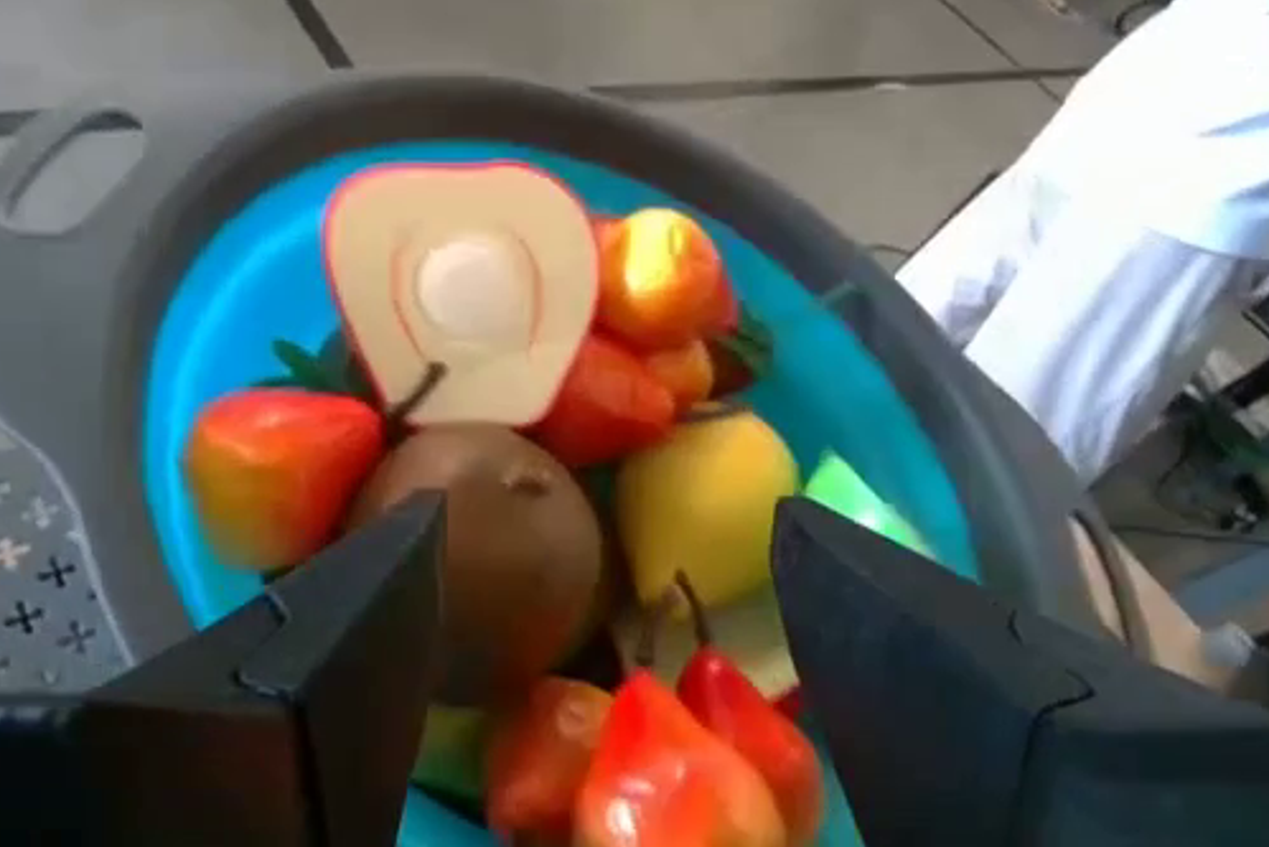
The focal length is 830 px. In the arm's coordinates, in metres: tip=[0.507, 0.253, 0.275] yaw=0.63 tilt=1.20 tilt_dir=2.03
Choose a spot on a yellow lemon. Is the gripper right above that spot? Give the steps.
Yellow lemon: pixel (718, 494)
Where the gripper would land: (481, 694)
Gap right in the picture ≈ 0.047 m
Gap up in the picture ≈ 0.049 m
Picture right, in the arm's axes = (cos(yaw), sin(yaw)) = (cos(0.63), sin(0.63)) = (0.808, 0.589)
Picture up, in the arm's axes = (-sin(yaw), cos(yaw)) = (-0.589, 0.808)
Move = gap right × picture right + gap up × picture up = 0.047 × (0.808, 0.589) + 0.049 × (-0.589, 0.808) = (0.009, 0.067) m
New position = tip + move = (0.507, 0.253) + (0.009, 0.067) = (0.516, 0.320) m
Distance to move = √(0.009² + 0.067²) = 0.068 m
Lined up (within 0.02 m)? 0.068 ≥ 0.02, so no
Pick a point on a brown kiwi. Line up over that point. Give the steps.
Brown kiwi: pixel (489, 532)
Where the gripper would land: (481, 694)
Gap right in the picture ≈ -0.007 m
Gap up in the picture ≈ 0.018 m
Picture right, in the arm's axes = (cos(yaw), sin(yaw)) = (cos(0.63), sin(0.63)) = (0.808, 0.589)
Picture up, in the arm's axes = (-sin(yaw), cos(yaw)) = (-0.589, 0.808)
Move = gap right × picture right + gap up × picture up = -0.007 × (0.808, 0.589) + 0.018 × (-0.589, 0.808) = (-0.016, 0.010) m
New position = tip + move = (0.507, 0.253) + (-0.016, 0.010) = (0.491, 0.263) m
Distance to move = √((-0.016)² + 0.010²) = 0.019 m
Lined up before moving (within 0.02 m)? 0.019 < 0.02, so yes
